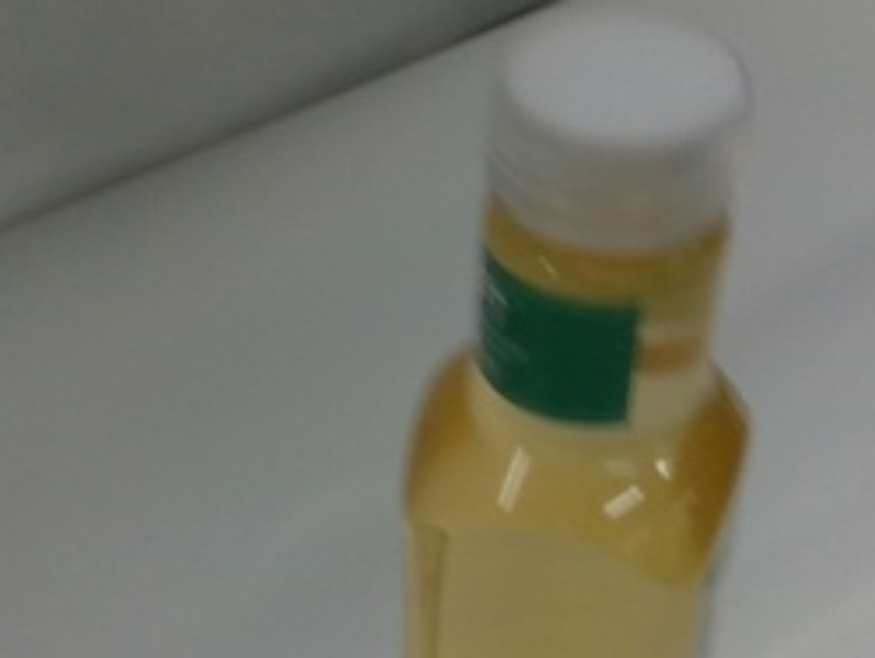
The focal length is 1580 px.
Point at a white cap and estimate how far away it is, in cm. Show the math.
Position in the image: (624, 96)
Endpoints: (494, 109), (728, 151)
Size in the image = √((728 − 494)² + (151 − 109)²) = 238 px
True size ≈ 3.2 cm
Depth = focal length × true size / size in the image = 1580 × 3.2 / 238 = 21.2 cm
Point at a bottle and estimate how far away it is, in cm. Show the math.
Position in the image: (579, 446)
Endpoints: (417, 433), (729, 498)
Size in the image = √((729 − 417)² + (498 − 433)²) = 319 px
True size ≈ 5.2 cm
Depth = focal length × true size / size in the image = 1580 × 5.2 / 319 = 25.8 cm
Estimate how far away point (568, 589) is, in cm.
25.6
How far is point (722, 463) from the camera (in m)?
0.26
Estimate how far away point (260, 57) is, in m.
0.54
